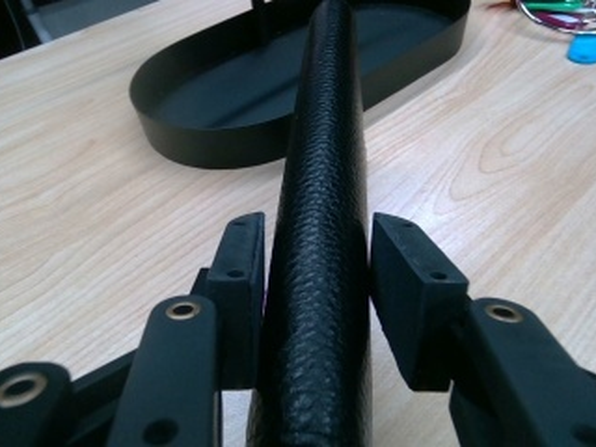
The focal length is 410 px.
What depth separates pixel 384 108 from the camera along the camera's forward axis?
0.29 meters

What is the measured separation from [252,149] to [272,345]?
0.18 meters

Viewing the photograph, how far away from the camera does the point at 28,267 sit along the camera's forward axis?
0.21 metres

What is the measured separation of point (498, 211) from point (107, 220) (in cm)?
21.9

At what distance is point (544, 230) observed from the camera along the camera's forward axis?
20.5cm

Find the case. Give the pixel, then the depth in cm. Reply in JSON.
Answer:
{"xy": [323, 168], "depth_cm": 12.1}

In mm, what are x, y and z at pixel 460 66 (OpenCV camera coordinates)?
(127, -123, 321)

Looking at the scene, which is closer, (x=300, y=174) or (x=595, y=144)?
(x=300, y=174)

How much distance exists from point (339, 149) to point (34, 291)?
0.18 metres

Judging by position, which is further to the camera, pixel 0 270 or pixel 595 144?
pixel 595 144

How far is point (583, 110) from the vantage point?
268 mm

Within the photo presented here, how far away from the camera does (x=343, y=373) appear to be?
0.07 metres

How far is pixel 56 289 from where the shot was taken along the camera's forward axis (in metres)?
0.20

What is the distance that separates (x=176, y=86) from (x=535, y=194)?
0.27 metres

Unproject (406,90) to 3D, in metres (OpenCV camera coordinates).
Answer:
(0.080, -0.099, 0.303)

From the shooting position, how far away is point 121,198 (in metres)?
0.25

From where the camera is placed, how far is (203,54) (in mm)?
343

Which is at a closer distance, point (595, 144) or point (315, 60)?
point (315, 60)
